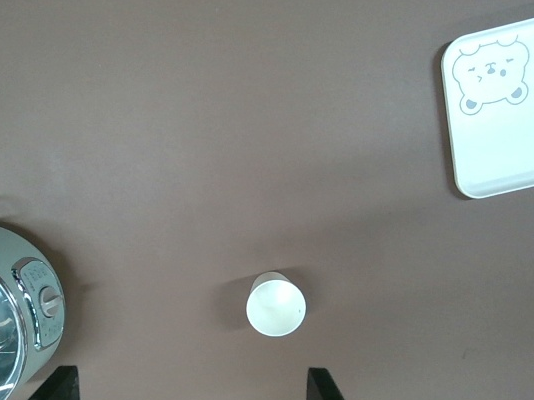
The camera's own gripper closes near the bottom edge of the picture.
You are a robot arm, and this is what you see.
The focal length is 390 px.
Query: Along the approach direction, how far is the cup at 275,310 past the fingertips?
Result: Ignoring sideways offset, the cup at 275,310 is ahead of the fingertips along the gripper's pointing direction by 33.8 cm.
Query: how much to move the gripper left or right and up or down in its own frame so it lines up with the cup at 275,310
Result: To line the gripper up with the cup at 275,310 in its own frame, it should move 8.6 cm to the right and 5.6 cm down.
